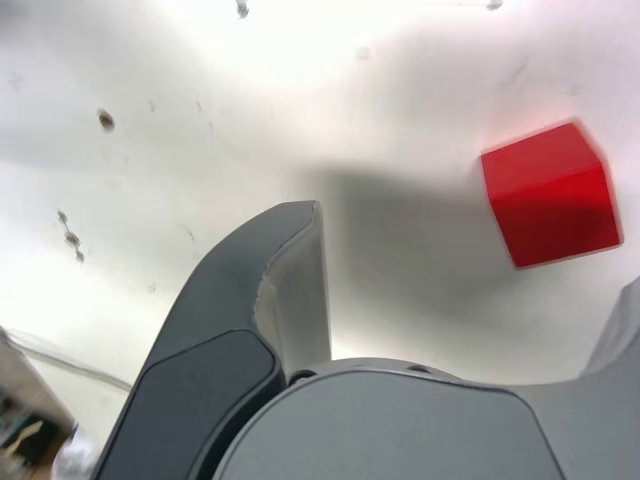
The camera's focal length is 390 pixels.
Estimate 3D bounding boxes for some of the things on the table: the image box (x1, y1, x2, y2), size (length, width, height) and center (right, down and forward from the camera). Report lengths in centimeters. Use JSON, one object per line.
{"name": "red cube", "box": [481, 123, 622, 268], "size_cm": [3.9, 3.8, 4.3], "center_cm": [9.4, -2.1, 16.4]}

